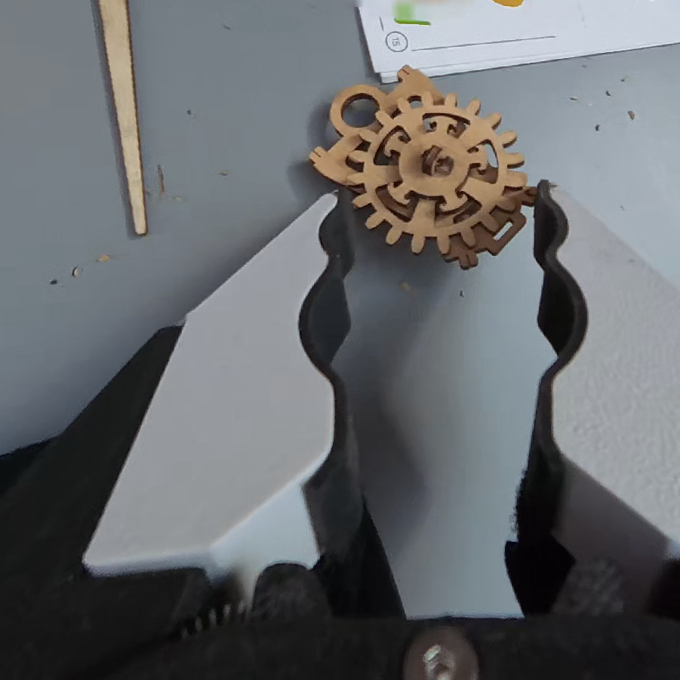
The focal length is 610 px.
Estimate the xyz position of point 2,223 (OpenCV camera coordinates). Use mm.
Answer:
(-75, -29, 155)

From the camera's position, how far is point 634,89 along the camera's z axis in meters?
0.170

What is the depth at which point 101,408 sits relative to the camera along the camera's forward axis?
88 millimetres

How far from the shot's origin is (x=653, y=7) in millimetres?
170

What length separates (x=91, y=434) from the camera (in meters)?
0.085

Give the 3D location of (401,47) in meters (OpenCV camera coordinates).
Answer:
(0.018, -0.084, 0.162)

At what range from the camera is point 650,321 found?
86 millimetres

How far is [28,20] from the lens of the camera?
0.155 meters

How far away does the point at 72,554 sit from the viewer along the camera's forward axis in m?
0.073

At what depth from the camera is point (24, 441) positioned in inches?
6.13

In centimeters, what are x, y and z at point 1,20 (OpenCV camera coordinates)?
(-8.0, -8.0, 15.4)

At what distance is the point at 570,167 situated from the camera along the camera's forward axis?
0.168 metres
